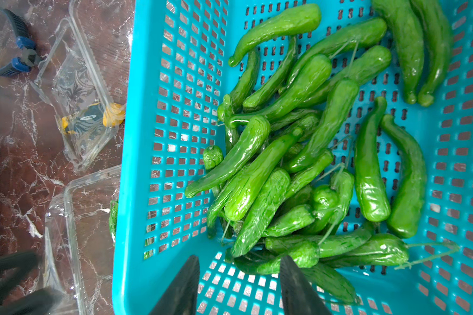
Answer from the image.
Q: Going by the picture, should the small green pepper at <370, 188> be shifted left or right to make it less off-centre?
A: Left
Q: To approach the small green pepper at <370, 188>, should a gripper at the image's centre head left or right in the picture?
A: Right
